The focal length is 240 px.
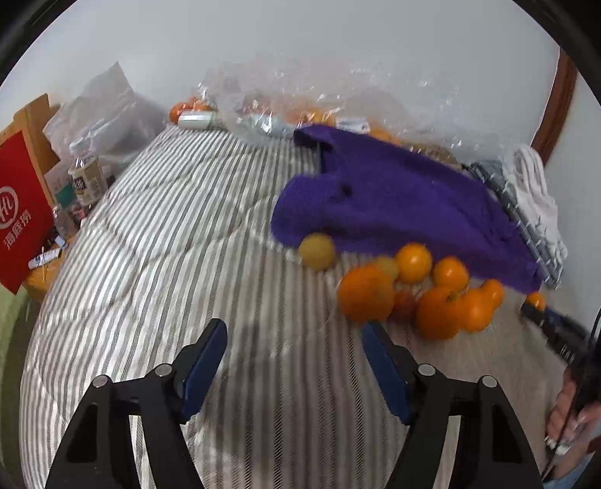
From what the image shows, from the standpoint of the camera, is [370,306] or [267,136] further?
[267,136]

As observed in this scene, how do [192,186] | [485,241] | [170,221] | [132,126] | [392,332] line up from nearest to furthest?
[392,332], [170,221], [192,186], [485,241], [132,126]

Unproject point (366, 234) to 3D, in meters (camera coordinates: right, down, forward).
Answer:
(0.053, -0.009, 0.186)

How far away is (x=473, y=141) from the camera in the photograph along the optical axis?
354 mm

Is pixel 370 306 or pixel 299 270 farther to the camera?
pixel 299 270

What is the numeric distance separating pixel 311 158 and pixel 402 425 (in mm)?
310

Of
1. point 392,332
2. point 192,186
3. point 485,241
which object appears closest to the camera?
point 392,332

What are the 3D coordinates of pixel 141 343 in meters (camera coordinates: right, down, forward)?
(-0.101, 0.061, 0.115)

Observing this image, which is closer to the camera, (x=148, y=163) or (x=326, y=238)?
(x=326, y=238)

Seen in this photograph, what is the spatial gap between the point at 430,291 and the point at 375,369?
0.096 metres

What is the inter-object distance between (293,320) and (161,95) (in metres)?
0.547

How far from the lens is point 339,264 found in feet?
0.625

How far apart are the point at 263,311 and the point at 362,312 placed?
6.5cm

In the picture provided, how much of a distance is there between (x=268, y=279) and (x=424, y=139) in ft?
1.359

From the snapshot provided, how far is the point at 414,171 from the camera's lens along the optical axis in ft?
1.106

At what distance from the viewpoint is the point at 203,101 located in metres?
0.299

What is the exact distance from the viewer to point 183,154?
0.270m

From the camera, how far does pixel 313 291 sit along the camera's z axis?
0.168 metres

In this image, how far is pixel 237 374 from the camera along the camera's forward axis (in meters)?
0.119

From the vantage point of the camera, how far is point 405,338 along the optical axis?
0.154 metres

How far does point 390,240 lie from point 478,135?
39.6cm

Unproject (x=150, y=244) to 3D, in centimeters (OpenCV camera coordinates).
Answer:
(-12.4, -0.2, 16.7)

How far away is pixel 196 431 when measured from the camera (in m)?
0.088
